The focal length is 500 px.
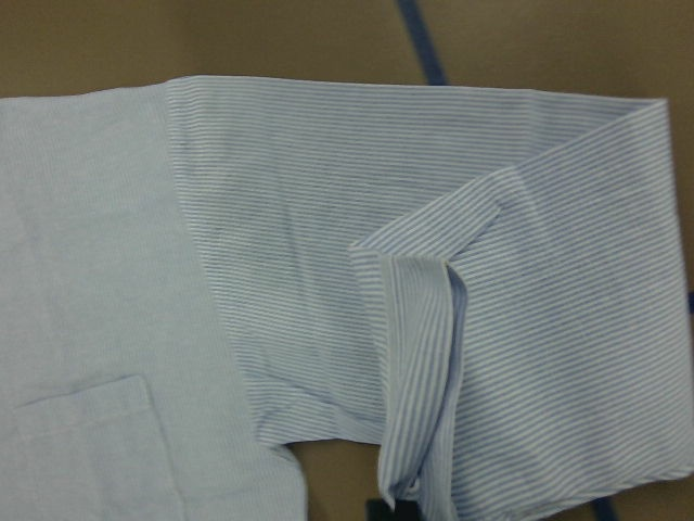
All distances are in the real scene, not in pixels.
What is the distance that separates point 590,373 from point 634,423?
29 mm

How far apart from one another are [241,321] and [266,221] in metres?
0.062

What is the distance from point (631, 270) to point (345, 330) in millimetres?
147

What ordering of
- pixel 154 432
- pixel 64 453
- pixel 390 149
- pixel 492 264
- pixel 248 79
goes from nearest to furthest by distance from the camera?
pixel 492 264
pixel 390 149
pixel 248 79
pixel 154 432
pixel 64 453

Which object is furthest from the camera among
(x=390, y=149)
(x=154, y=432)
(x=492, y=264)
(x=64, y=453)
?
(x=64, y=453)

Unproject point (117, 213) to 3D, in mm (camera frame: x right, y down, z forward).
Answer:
(-146, -29, 318)

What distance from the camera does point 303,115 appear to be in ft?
0.932

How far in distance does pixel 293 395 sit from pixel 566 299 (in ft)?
0.521

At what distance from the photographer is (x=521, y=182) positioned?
250mm

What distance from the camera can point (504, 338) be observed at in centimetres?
23.2

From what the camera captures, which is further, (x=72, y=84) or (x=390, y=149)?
(x=72, y=84)

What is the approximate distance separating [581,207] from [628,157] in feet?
0.100

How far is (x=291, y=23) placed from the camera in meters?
0.284

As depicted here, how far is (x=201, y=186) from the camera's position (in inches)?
11.94

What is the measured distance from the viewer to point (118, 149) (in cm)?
31.7

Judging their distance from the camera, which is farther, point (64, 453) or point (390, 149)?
point (64, 453)

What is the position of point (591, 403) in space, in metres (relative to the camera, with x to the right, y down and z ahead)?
(0.111, 0.066, 0.229)

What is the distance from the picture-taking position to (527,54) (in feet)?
0.825

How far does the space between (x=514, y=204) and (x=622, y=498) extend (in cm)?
15.6

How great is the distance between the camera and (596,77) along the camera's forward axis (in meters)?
0.243

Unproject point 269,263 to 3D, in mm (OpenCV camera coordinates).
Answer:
(-46, 3, 294)

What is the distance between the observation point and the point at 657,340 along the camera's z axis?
232 millimetres

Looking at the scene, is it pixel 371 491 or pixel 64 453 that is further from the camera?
pixel 64 453
